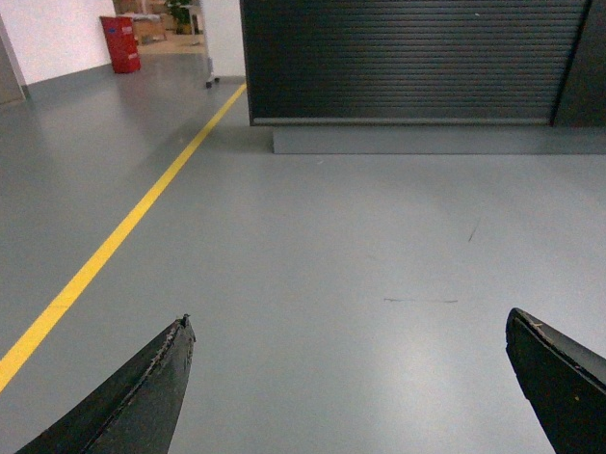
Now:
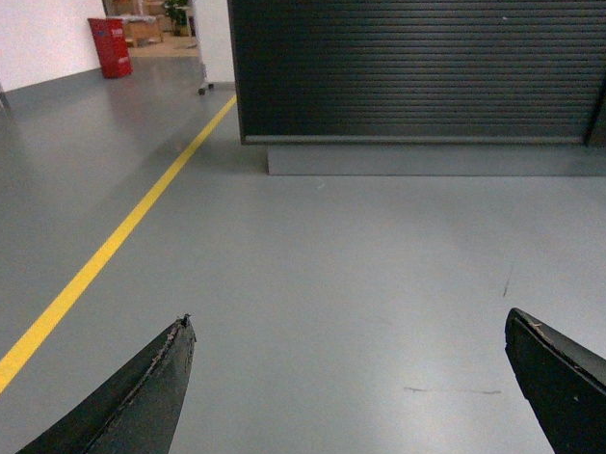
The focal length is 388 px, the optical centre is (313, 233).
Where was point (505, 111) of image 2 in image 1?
[481, 95]
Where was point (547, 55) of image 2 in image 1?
[516, 46]
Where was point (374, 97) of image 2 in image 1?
[367, 83]
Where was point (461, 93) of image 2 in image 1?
[442, 80]
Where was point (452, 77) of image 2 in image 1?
[434, 66]
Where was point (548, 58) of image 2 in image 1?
[517, 49]
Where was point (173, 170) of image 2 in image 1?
[189, 150]
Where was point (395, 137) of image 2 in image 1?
[386, 119]
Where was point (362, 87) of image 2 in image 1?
[357, 74]
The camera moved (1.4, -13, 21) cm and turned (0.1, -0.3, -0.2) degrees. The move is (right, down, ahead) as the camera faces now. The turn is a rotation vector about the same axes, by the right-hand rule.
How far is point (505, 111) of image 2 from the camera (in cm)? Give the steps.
Match in image 1: (481, 95)
Lens distortion: small
Corrected for the turn = (481, 95) rotated by (-0.1, 0.3, 0.2) degrees = (484, 96)
Parallax in x = 484 - 505 = -21 px
Pixels from centre = 484 - 313 = 171 px
Depth = (focal length * move right - pixels from centre * move ahead) / parallax = (388 * 1.4 - 171 * 21) / (-21) = (543.2 - 3591) / (-21) = -3047.8 / (-21) = 145.1 cm
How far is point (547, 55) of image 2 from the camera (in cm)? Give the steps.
Match in image 1: (516, 46)
Lens distortion: small
Corrected for the turn = (516, 46) rotated by (-0.1, 0.3, 0.2) degrees = (519, 47)
Parallax in x = 519 - 547 = -28 px
Pixels from centre = 519 - 313 = 206 px
Depth = (focal length * move right - pixels from centre * move ahead) / parallax = (388 * 1.4 - 206 * 21) / (-28) = (543.2 - 4326) / (-28) = -3782.8 / (-28) = 135.1 cm
